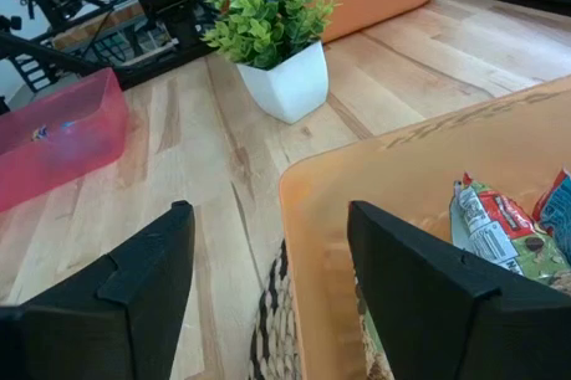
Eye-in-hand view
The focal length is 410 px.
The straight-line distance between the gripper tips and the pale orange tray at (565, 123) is 19.6 cm.
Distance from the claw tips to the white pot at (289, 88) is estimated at 29.0 cm.
